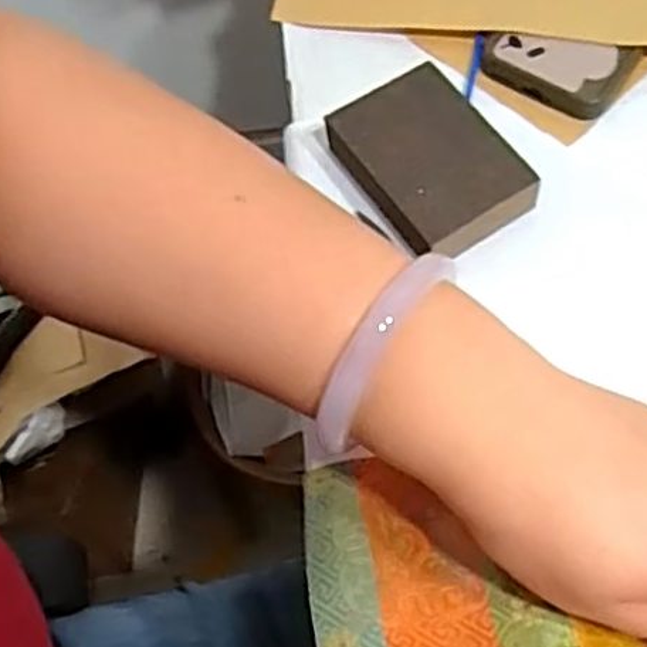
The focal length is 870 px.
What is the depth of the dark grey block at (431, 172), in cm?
45.4
